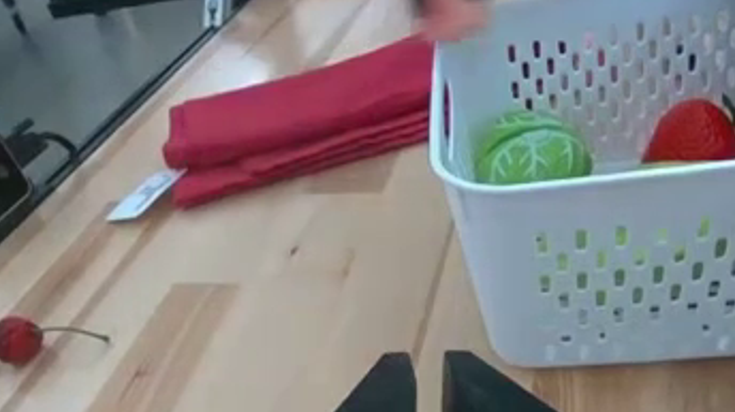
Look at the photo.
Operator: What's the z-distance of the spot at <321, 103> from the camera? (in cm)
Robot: 44
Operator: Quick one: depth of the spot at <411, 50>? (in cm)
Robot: 48
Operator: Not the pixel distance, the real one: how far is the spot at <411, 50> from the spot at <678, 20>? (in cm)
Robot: 21
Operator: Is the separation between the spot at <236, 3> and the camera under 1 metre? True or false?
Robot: True.
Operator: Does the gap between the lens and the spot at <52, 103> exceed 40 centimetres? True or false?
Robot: True.
